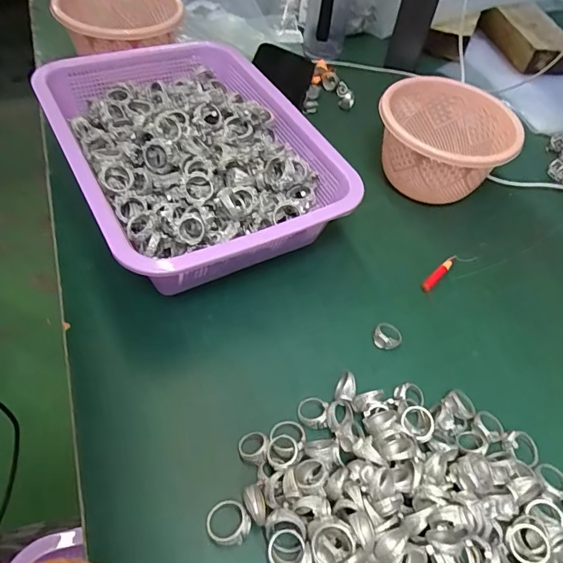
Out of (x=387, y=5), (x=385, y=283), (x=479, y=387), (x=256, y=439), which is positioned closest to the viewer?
(x=256, y=439)

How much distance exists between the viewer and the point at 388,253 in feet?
1.54

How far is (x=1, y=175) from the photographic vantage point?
1.46 meters

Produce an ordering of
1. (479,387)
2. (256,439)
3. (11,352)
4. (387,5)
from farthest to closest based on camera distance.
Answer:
1. (11,352)
2. (387,5)
3. (479,387)
4. (256,439)

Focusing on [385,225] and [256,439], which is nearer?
[256,439]

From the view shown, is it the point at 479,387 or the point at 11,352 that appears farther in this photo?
the point at 11,352

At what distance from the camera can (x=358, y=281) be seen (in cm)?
44.0

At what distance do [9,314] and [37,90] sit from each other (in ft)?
2.98

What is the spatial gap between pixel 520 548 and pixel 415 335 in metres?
0.17

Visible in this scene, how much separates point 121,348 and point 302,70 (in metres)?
0.49

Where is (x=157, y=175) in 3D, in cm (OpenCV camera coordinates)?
(-11.1, -9.4, 40.8)

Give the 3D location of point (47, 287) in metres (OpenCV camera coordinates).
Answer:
(-0.626, 0.015, 1.219)

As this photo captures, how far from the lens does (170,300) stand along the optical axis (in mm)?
400

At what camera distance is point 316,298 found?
0.42 m

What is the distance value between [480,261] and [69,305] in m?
0.40

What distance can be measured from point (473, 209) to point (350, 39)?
0.40 meters

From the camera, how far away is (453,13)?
0.72m

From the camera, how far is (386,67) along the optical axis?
70.7cm

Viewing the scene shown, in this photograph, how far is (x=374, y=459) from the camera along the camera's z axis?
12.04 inches

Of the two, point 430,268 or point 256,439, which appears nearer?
point 256,439

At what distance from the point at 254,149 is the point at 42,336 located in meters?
0.92

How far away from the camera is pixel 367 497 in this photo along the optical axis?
0.30 metres

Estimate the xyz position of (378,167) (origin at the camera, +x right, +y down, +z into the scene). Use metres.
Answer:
(0.115, -0.134, 0.540)
